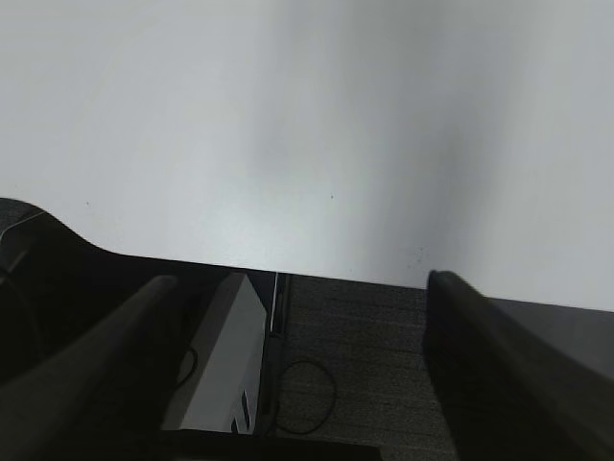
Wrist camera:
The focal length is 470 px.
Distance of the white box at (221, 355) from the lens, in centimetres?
roughly 68.9 cm
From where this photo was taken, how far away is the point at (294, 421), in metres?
roughly 1.001 m
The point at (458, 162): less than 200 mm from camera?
no
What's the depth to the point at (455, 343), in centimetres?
roughly 10.1 cm
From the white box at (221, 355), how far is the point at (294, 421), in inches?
roughly 15.8 in
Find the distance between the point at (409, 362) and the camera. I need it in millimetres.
roughly 980 mm
